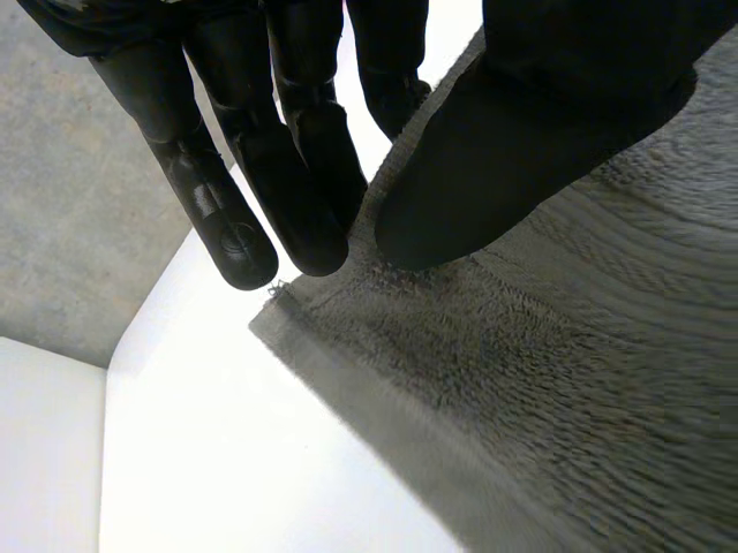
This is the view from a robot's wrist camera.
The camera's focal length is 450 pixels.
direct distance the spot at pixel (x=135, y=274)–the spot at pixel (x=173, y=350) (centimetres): 18.6
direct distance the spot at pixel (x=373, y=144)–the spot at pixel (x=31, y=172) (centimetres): 39.7
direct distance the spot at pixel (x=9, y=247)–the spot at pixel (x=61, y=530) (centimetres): 32.2
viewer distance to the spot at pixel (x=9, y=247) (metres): 0.508
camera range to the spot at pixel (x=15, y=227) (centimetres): 50.4
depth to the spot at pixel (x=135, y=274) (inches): 22.8
